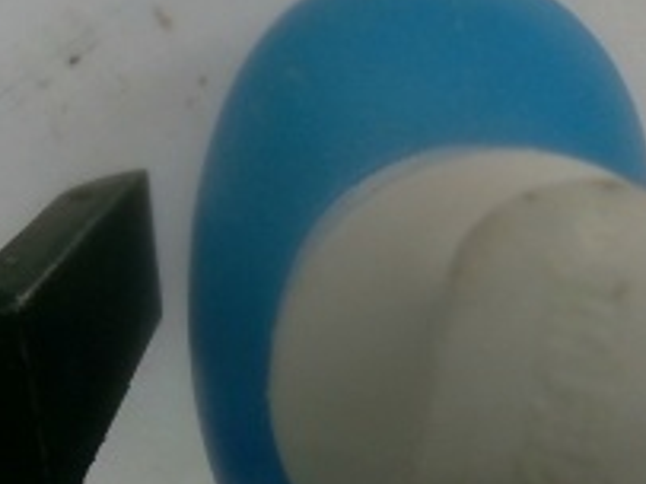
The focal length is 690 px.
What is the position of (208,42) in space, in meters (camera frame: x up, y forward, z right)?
(0.065, 0.222, -0.037)

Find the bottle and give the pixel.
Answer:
[428, 272]

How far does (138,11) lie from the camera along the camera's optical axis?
219 millimetres

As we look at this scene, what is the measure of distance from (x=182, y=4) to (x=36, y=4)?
46 millimetres

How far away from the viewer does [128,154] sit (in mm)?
228

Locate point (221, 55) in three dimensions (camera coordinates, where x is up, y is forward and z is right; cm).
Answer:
(6.1, 22.3, -3.3)

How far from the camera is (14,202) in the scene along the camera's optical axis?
0.752 ft

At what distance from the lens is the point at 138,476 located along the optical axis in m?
0.25

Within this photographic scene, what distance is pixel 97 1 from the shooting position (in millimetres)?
218

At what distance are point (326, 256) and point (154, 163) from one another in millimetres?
193

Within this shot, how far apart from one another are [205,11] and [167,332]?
0.11 m

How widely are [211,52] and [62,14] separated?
0.161ft

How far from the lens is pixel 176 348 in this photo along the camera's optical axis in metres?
0.24

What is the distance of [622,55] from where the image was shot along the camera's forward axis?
0.747 ft

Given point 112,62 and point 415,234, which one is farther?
point 112,62

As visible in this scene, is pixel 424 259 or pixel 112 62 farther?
pixel 112 62

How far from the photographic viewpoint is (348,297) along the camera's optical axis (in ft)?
0.14
